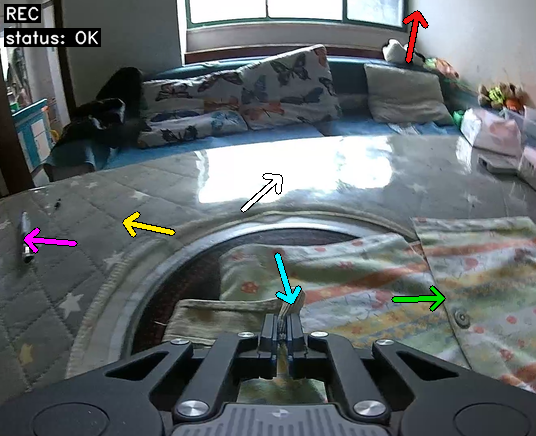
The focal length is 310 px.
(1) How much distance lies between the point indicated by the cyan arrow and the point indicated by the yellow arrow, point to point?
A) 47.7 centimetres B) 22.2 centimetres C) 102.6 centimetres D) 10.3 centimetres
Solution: B) 22.2 centimetres
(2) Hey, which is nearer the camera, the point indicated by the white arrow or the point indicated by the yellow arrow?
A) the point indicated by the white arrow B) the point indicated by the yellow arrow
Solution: B) the point indicated by the yellow arrow
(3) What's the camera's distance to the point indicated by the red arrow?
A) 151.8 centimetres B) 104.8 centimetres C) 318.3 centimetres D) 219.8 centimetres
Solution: D) 219.8 centimetres
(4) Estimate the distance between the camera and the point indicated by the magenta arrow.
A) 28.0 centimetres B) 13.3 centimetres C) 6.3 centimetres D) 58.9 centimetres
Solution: A) 28.0 centimetres
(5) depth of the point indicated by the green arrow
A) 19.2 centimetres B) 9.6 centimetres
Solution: A) 19.2 centimetres
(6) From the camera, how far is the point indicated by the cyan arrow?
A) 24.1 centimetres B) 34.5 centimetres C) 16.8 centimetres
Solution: C) 16.8 centimetres
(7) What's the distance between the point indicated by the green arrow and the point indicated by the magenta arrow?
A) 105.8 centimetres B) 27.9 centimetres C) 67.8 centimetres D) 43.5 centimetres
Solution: D) 43.5 centimetres
